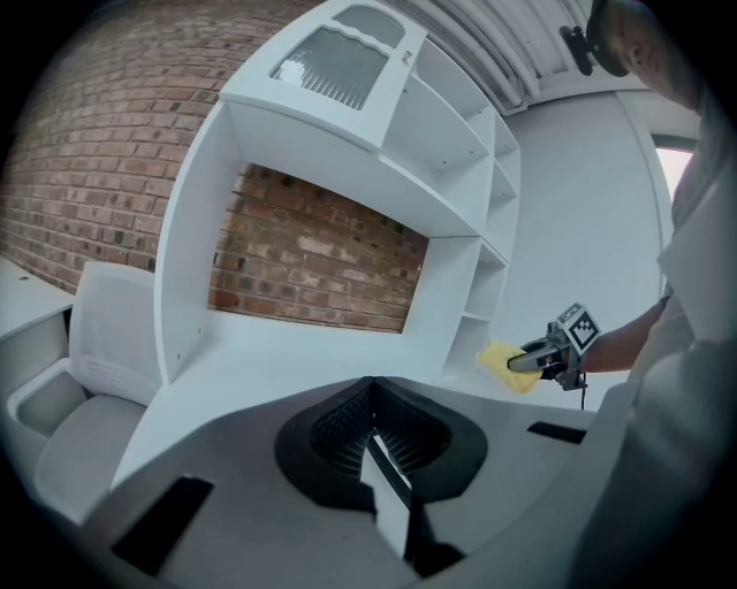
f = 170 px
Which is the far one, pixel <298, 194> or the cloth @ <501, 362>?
pixel <298, 194>

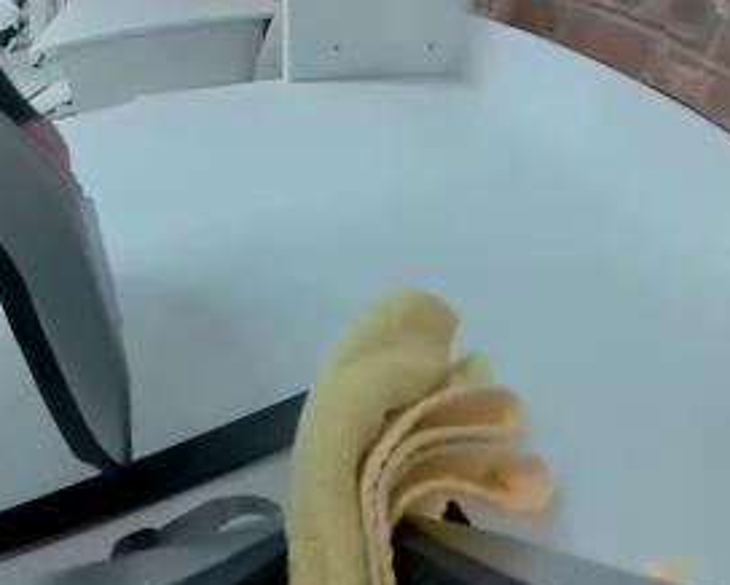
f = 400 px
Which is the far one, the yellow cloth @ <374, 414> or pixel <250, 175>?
pixel <250, 175>

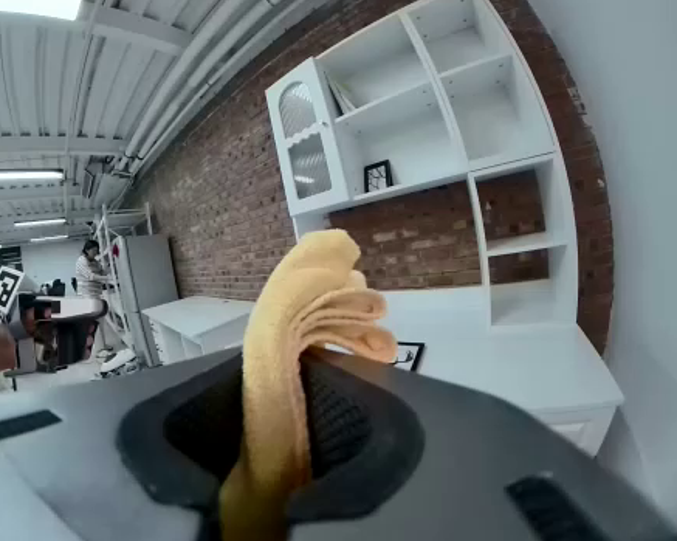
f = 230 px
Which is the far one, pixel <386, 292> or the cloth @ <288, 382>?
pixel <386, 292>

